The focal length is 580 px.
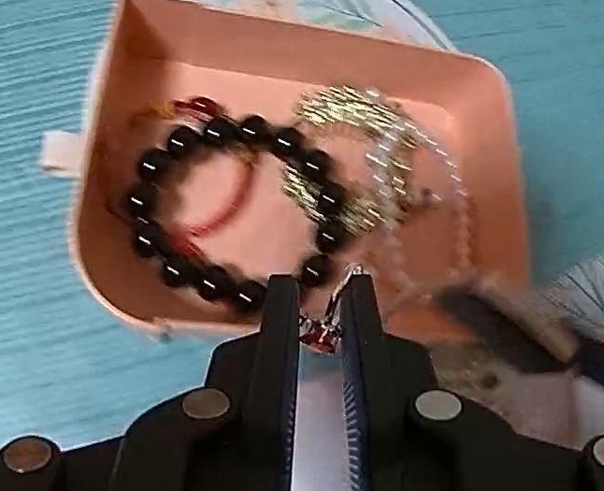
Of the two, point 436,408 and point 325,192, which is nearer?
point 436,408

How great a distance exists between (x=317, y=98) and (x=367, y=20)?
2.66 inches

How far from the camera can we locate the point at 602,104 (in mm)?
326

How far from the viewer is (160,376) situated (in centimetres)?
22.6

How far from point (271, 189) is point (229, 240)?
0.101ft

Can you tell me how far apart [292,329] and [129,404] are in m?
0.143

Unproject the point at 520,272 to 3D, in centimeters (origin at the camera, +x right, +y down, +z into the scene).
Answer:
(9.0, 1.3, 22.7)

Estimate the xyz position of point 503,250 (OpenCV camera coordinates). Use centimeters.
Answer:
(8.7, 0.4, 24.1)

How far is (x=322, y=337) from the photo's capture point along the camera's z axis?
0.449ft

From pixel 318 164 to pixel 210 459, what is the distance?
17.7cm

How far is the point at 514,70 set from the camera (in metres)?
0.313

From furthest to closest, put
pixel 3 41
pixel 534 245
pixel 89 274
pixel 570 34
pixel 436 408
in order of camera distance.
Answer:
pixel 570 34 > pixel 534 245 > pixel 3 41 > pixel 89 274 > pixel 436 408

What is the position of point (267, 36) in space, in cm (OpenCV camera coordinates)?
(-1.5, -9.0, 23.8)

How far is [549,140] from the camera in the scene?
1.003 ft

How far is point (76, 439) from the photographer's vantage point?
0.693 feet

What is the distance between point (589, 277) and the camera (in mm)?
289

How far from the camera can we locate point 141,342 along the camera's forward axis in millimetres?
228

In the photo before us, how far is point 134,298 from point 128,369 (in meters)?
0.034

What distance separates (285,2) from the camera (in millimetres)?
286

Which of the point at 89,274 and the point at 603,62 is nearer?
the point at 89,274

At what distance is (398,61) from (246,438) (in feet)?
0.687

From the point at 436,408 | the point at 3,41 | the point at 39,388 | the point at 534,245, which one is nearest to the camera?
the point at 436,408
